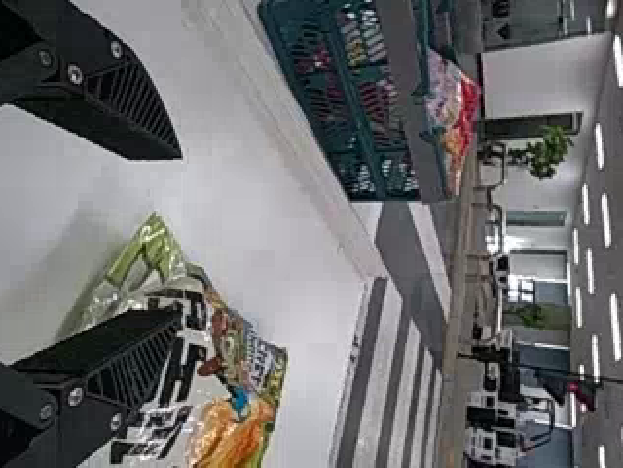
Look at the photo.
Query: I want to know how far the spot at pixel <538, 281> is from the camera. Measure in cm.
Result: Maybe 1411.8 cm.
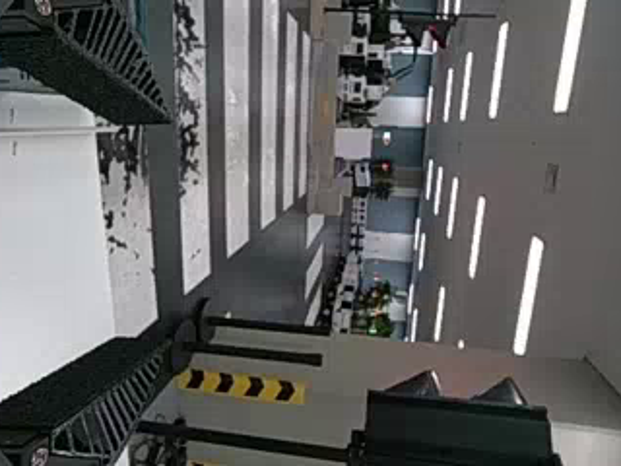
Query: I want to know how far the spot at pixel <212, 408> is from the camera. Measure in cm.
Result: Maybe 265.0 cm.
